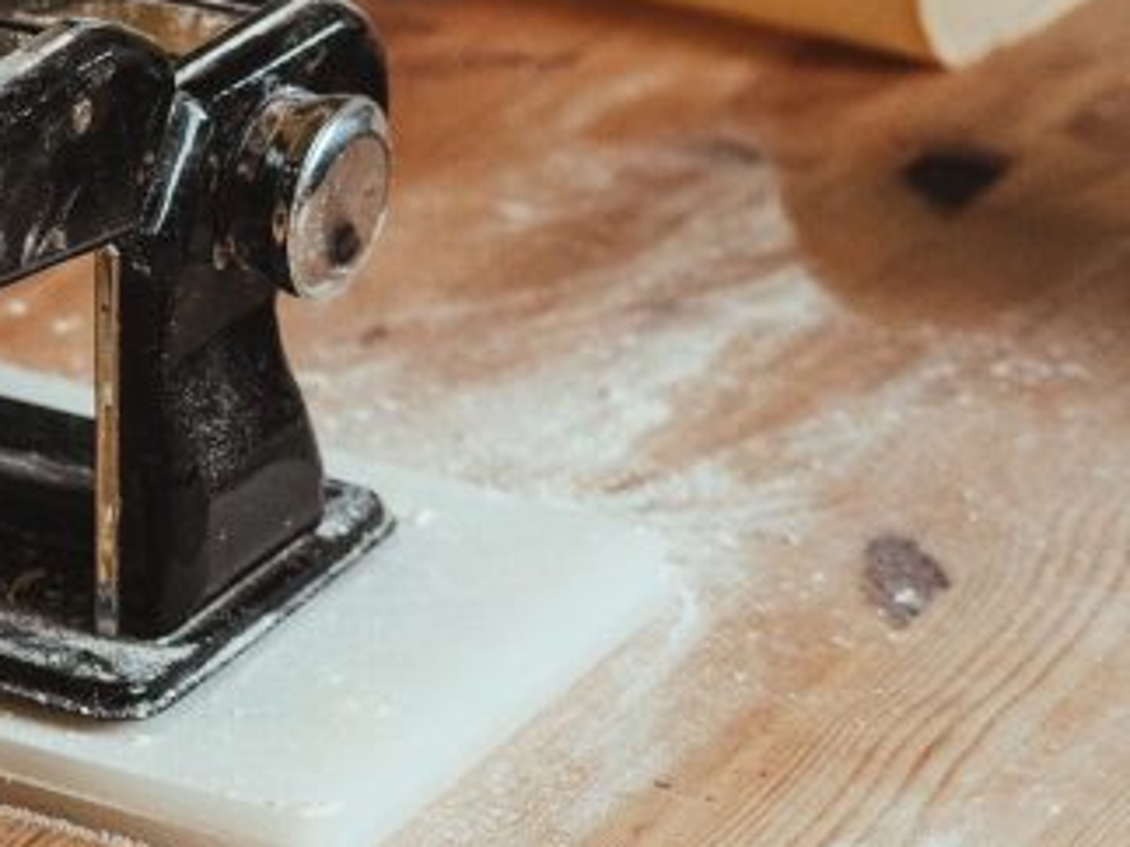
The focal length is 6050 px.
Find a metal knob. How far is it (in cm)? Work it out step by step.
Location: (313, 190)
Edges: (292, 295), (330, 96)
Apparent span = √((330 − 292)² + (295 − 96)²) = 203 px
Real span ≈ 4.0 cm
Depth = focal length × real span ÷ apparent span = 6050 × 4.0 ÷ 203 = 119.2 cm
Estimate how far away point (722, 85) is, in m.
1.516
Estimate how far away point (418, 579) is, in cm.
125.3
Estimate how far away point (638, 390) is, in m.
1.347
